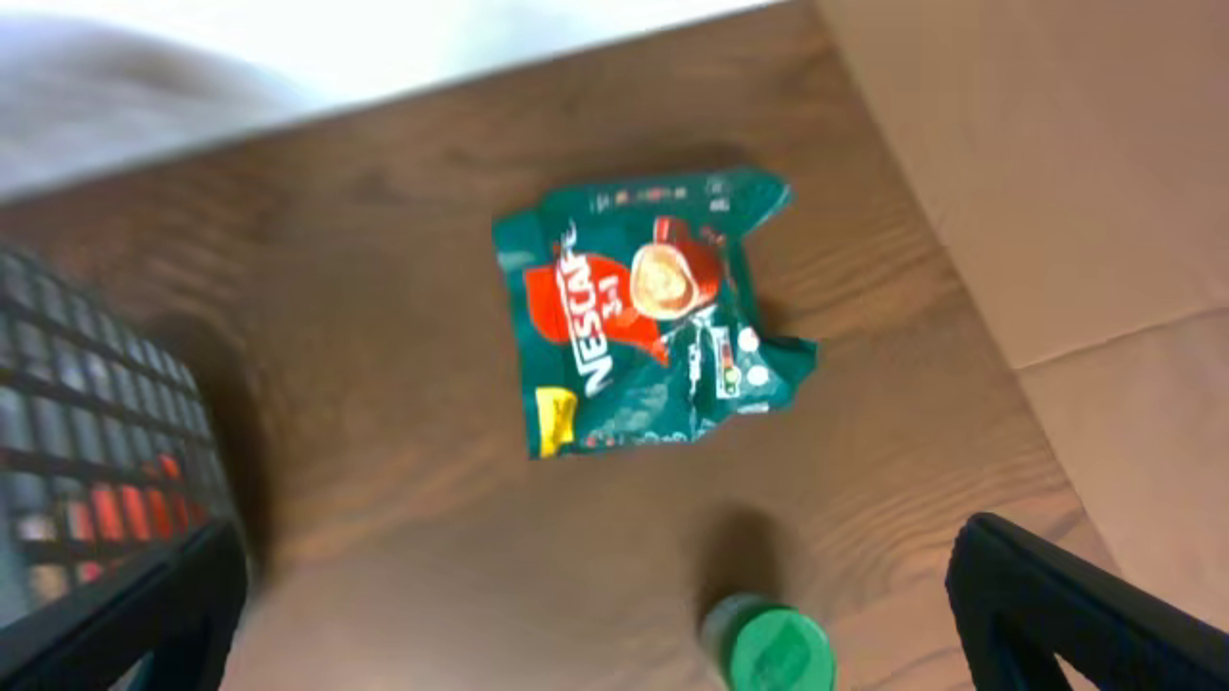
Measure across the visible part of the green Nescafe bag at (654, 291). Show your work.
True span ≈ 18.9 cm
Edges: (636, 181), (679, 440)
Span in pixels = √((679 - 636)² + (440 - 181)²) = 263 px
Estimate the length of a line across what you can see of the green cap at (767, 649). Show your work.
True span ≈ 6.2 cm
Edges: (730, 649), (830, 649)
Span in pixels = 830 - 730 = 100 px
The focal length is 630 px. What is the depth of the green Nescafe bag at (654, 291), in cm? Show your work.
Depth = focal length × true span / span in pixels = 630 × 18.9 / 263 = 45.3 cm
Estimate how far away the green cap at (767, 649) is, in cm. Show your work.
Depth = focal length × true span / span in pixels = 630 × 6.2 / 100 = 39.1 cm
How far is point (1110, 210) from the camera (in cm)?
41.6
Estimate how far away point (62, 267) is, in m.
0.482
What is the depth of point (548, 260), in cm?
49.0
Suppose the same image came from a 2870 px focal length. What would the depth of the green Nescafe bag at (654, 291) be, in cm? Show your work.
Depth = focal length × true span / span in pixels = 2870 × 18.9 / 263 = 206.2 cm
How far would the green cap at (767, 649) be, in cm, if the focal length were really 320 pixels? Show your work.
Depth = focal length × true span / span in pixels = 320 × 6.2 / 100 = 19.8 cm
